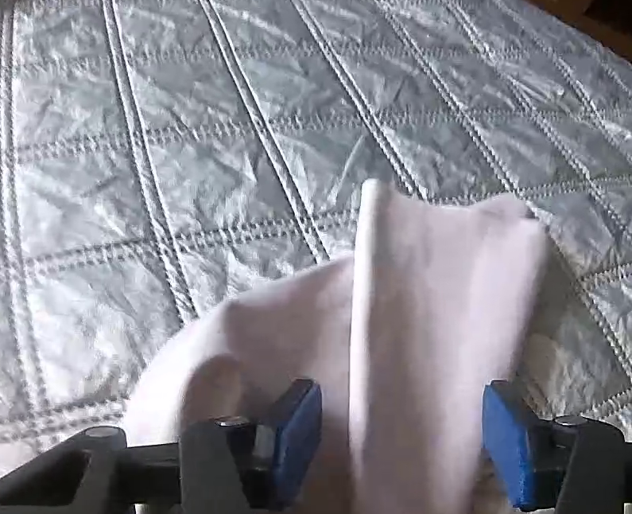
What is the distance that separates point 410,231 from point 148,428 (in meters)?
0.118

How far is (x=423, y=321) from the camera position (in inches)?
6.82

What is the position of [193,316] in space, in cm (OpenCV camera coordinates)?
(-3.7, 1.8, 17.6)

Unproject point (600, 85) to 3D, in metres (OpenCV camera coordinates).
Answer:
(0.175, -0.109, 0.331)

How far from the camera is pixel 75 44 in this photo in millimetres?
235

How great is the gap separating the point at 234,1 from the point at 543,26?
0.210 m

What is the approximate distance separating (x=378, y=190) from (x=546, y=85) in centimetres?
16.7

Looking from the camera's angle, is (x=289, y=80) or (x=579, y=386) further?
(x=289, y=80)

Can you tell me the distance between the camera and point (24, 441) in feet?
0.459

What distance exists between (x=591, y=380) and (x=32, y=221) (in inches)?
7.95

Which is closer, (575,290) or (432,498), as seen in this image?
(432,498)

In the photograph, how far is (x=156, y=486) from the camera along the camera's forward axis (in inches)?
3.56

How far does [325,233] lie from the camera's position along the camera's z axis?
20.8cm

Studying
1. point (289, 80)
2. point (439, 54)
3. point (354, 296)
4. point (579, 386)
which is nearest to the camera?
point (354, 296)

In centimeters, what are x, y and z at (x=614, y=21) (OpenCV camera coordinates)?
(41.7, -34.4, 72.4)

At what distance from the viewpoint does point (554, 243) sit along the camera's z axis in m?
0.235

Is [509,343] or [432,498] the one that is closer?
[432,498]

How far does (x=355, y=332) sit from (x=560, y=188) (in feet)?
0.503

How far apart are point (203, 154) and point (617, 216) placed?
0.193 m

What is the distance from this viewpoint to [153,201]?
0.646ft

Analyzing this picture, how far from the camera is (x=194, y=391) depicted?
12.8 cm

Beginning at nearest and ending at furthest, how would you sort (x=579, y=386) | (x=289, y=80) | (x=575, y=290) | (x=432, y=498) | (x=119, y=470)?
(x=119, y=470)
(x=432, y=498)
(x=579, y=386)
(x=575, y=290)
(x=289, y=80)

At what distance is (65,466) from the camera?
8.3 cm
